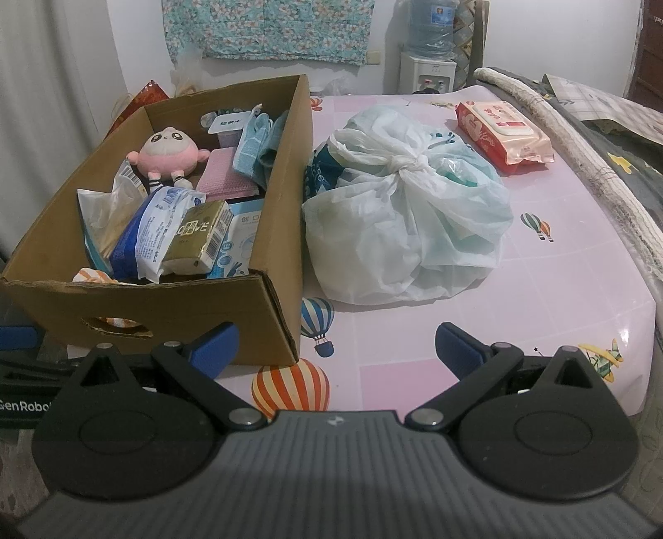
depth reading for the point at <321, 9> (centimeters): 138
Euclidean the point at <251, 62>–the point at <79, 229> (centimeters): 173
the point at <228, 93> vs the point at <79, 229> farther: point at <228, 93>
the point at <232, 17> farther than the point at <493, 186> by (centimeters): 108
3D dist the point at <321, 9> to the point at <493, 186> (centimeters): 176
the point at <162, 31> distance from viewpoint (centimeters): 129
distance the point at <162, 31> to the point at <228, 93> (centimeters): 164
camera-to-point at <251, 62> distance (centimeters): 158
